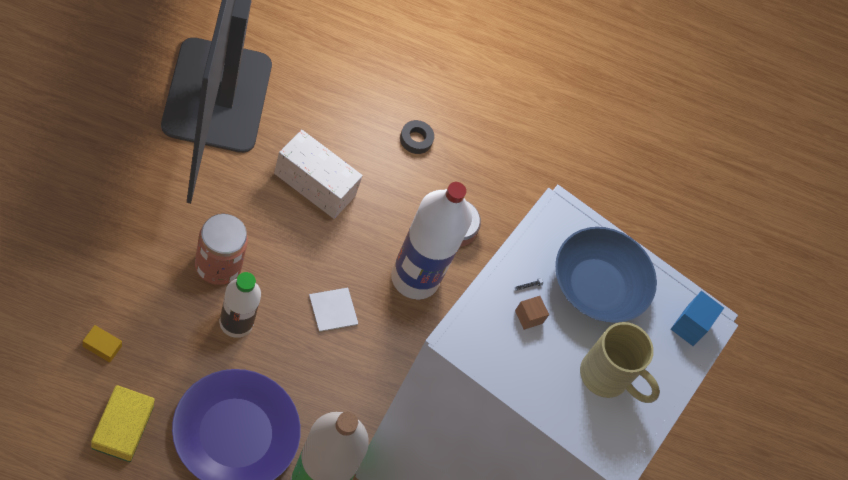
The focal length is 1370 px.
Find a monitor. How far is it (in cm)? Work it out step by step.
Pixel: (232, 94)
Opposite edges: (169, 91), (261, 110)
Span in pixels = sqrt((261 - 169)^2 + (110 - 91)^2) = 94 px
Physical span: about 16.8 cm
Depth = focal length * physical span / span in pixels = 1370 * 16.8 / 94 = 244.9 cm
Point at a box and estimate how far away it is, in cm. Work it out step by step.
Pixel: (317, 174)
Opposite edges: (283, 148), (351, 199)
Span in pixels = sqrt((351 - 283)^2 + (199 - 148)^2) = 85 px
Physical span: about 14.8 cm
Depth = focal length * physical span / span in pixels = 1370 * 14.8 / 85 = 238.5 cm
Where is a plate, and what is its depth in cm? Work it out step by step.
Pixel: (236, 427)
Opposite edges: (173, 424), (299, 424)
Span in pixels = 299 - 173 = 126 px
Physical span: about 20.0 cm
Depth = focal length * physical span / span in pixels = 1370 * 20.0 / 126 = 217.5 cm
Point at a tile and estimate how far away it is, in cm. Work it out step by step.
Pixel: (333, 309)
Opposite edges: (314, 313), (352, 305)
Span in pixels = sqrt((352 - 314)^2 + (313 - 305)^2) = 39 px
Physical span: about 6.7 cm
Depth = focal length * physical span / span in pixels = 1370 * 6.7 / 39 = 235.4 cm
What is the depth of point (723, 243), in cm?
257.3
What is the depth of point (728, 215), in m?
2.605
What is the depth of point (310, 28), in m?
2.597
